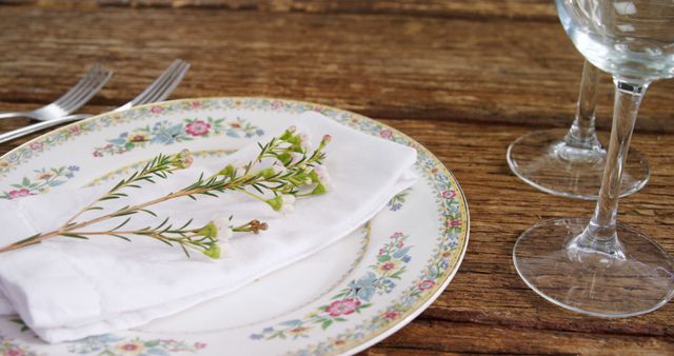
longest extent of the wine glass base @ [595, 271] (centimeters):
7.2
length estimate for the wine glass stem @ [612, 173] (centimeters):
7.5
